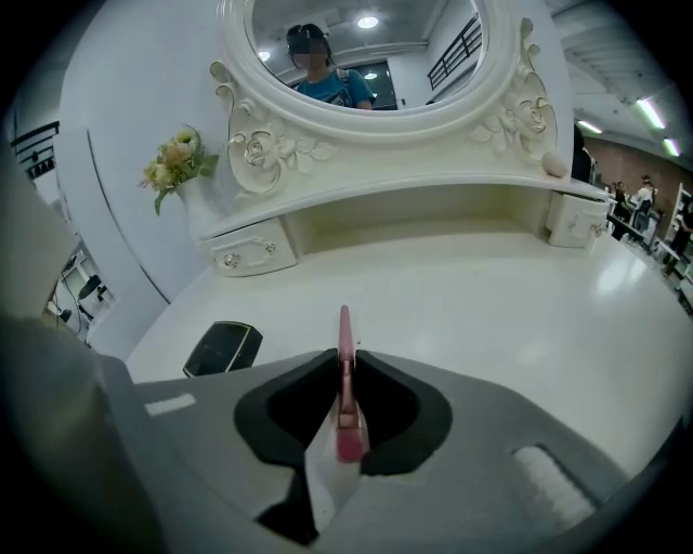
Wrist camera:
1. whether the slim pink makeup stick is farther from the viewer than the spot at 474,167
If it isn't there, say "not visible".
no
2. Please tell me the depth of the spot at 480,341 as seen from the camera. A rough figure will do.
94 millimetres
3. How far is the spot at 328,330 from where the picture was taken? A rough figure will do.
137 millimetres
